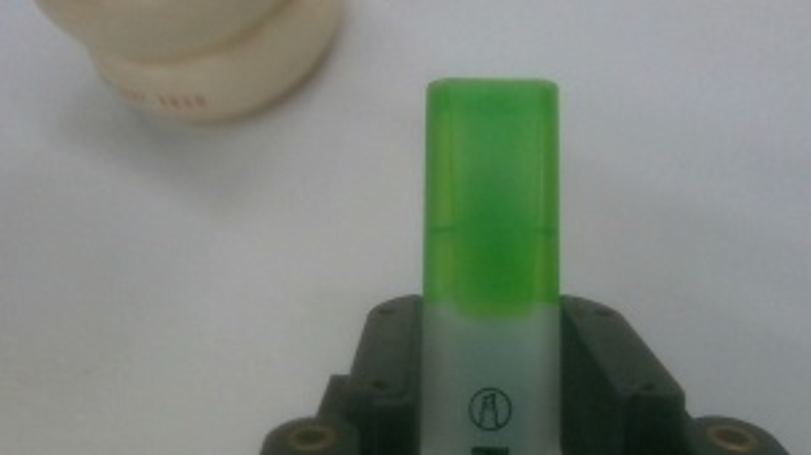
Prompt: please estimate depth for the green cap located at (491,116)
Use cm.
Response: Its depth is about 8.0 centimeters.

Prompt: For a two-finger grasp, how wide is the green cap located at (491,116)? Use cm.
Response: Approximately 1.8 centimeters.

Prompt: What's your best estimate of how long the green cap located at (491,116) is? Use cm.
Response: About 3.2 centimeters, I think.

